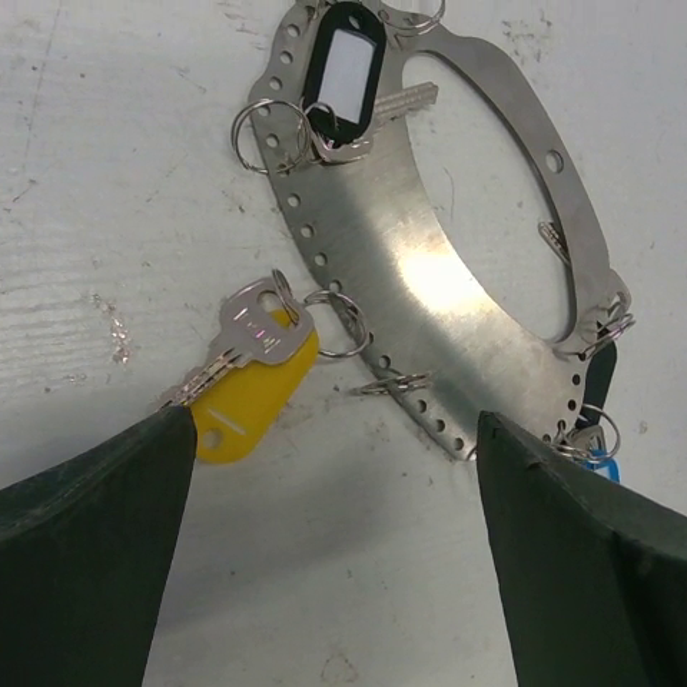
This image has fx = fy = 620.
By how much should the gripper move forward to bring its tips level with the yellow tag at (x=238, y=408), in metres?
I'd say 0.013 metres.
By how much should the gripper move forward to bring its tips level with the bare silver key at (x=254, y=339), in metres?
I'd say 0.032 metres.
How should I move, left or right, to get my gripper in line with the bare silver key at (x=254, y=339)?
My answer: left.
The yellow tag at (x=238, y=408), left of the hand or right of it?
left
